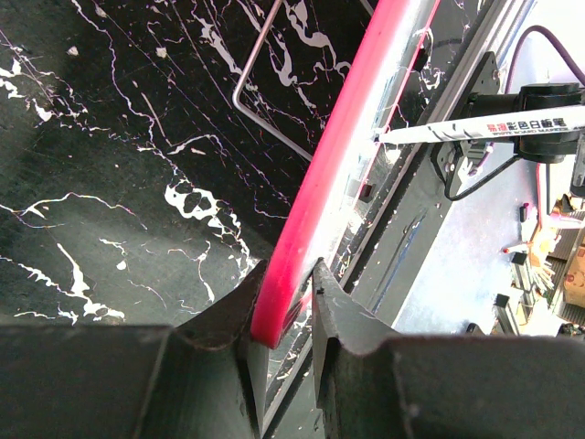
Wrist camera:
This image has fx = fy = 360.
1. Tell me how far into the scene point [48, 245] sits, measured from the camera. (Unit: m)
about 0.199 meters
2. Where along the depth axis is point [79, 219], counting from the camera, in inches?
about 8.1 inches
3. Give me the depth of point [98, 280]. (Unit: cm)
about 22.1 centimeters
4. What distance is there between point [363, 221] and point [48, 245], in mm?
about 296 millimeters
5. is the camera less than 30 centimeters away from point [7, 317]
yes
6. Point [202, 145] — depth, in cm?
about 24.9 centimeters
